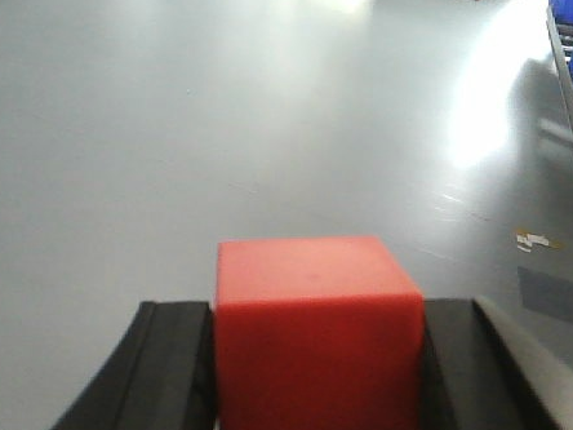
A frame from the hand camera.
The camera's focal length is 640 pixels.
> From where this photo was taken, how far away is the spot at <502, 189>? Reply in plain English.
Along the camera's viewing axis, the spot at <502, 189> is 2.13 meters out.
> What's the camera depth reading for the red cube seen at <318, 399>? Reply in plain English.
The camera depth at the red cube seen at <318, 399> is 0.10 meters.
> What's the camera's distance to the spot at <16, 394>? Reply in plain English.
In this image, the depth of the spot at <16, 394> is roughly 1.23 meters.
